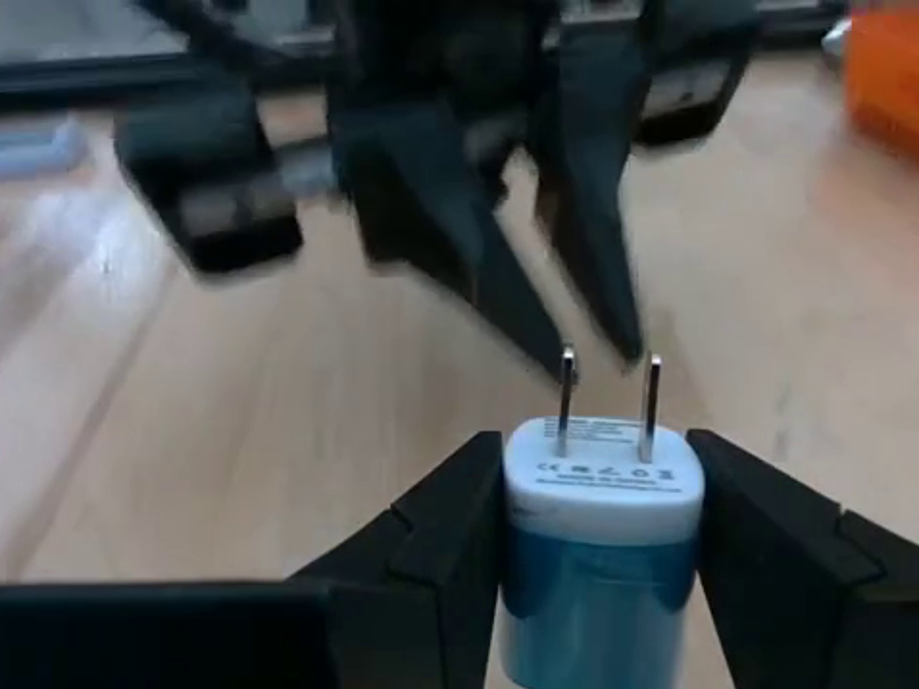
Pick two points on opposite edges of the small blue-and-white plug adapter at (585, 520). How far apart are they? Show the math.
True size ≈ 2.6 cm
Edges: (507, 519), (697, 522)
Size in pixels = √((697 - 507)² + (522 - 519)²) = 190 px
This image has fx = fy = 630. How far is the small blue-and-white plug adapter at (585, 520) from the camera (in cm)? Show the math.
Distance = focal length × true size / size in pixels = 630 × 2.6 / 190 = 8.6 cm
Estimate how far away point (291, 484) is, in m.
0.174
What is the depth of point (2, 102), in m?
0.418
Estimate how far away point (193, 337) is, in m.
0.228
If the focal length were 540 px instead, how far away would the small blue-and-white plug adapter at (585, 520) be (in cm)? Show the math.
Distance = focal length × true size / size in pixels = 540 × 2.6 / 190 = 7.4 cm
